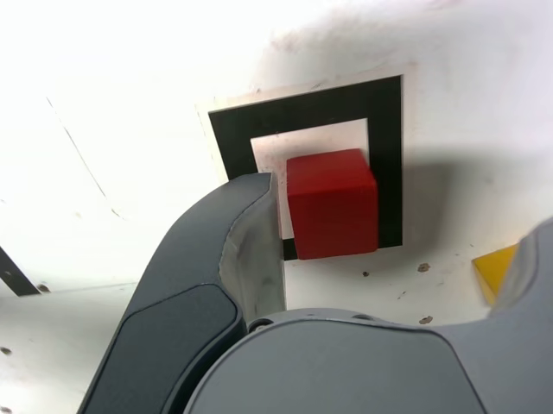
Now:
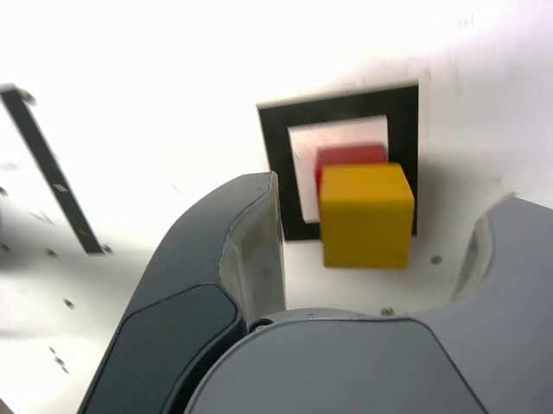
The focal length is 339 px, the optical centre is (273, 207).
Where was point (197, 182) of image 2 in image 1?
[143, 206]
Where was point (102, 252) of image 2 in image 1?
[37, 292]
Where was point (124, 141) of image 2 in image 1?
[43, 164]
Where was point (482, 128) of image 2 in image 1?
[473, 124]
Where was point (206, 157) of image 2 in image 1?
[151, 176]
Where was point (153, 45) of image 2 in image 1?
[60, 39]
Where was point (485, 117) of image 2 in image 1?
[476, 111]
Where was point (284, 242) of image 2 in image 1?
hidden
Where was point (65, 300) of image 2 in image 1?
[1, 348]
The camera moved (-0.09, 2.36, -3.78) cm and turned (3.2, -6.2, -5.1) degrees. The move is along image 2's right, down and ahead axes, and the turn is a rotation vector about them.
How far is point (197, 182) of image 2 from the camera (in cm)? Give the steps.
In image 1: (143, 206)
Lens distortion: small
With the camera's turn undone = (143, 206) rotated by (-3.2, 6.2, 5.1) degrees = (183, 215)
Parallax in y = 215 - 182 = 33 px
Pixels from centre = 215 - 207 = 8 px
Depth = (focal length × move down - pixels from centre × move ahead) / parallax = (339 × 2.36 - 8 × (-3.78)) / 33 = (800.04 - (-30.24)) / 33 = 830.28 / 33 = 25.2 cm
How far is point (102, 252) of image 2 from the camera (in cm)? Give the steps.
In image 1: (37, 292)
Lens distortion: small
With the camera's turn undone = (37, 292) rotated by (-3.2, 6.2, 5.1) degrees = (78, 287)
Parallax in y = 287 - 252 = 35 px
Pixels from centre = 287 - 207 = 80 px
Depth = (focal length × move down - pixels from centre × move ahead) / parallax = (339 × 2.36 - 80 × (-3.78)) / 35 = (800.04 - (-302.4)) / 35 = 1102.44 / 35 = 31.5 cm
